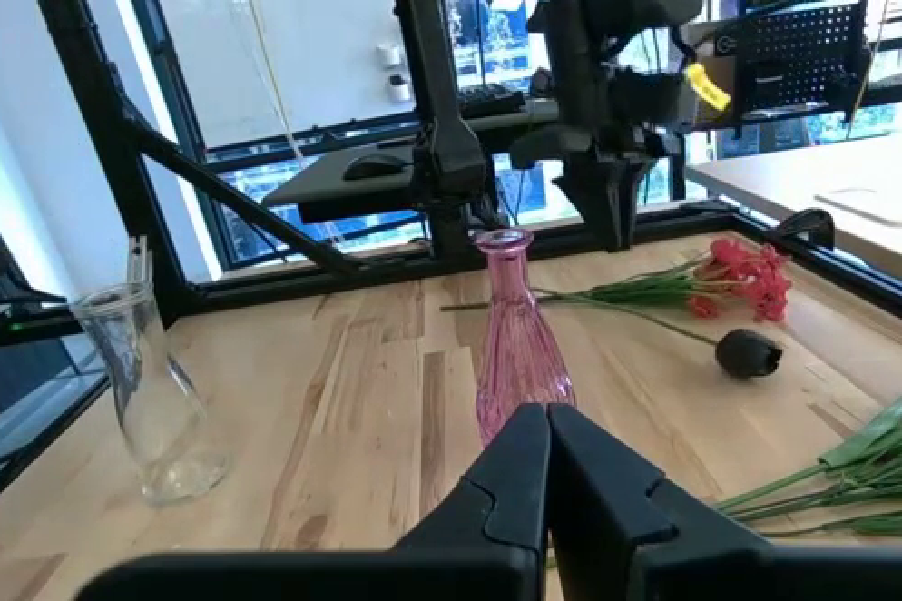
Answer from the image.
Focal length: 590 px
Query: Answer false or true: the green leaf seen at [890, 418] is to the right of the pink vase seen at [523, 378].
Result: true
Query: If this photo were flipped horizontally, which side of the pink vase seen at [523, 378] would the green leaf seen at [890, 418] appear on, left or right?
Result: left
